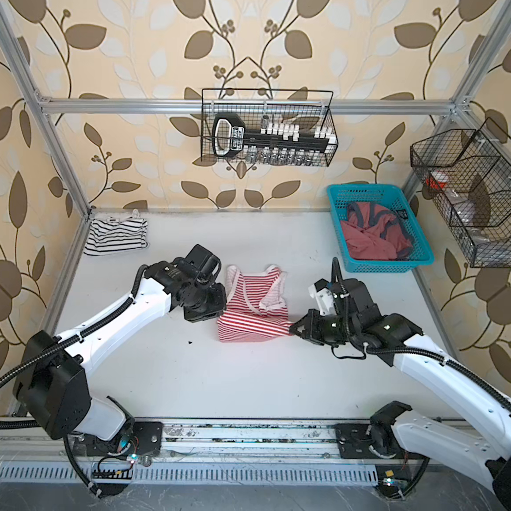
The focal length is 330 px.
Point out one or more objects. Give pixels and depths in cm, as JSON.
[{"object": "black white striped tank top", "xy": [107, 233], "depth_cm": 113.2}, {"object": "black vial rack", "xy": [276, 143], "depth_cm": 84.9}, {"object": "dark red tank top", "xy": [371, 232], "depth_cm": 108.1}, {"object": "teal plastic basket", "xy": [380, 231], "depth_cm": 108.9}]
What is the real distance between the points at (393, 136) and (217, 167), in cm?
56.8
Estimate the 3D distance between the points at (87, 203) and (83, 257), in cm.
25.5
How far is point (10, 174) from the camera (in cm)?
84.6
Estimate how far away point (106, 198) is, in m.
1.225
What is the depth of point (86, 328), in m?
0.457
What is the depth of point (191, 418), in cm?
79.4
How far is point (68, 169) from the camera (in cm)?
110.1
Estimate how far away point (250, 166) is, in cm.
111.7
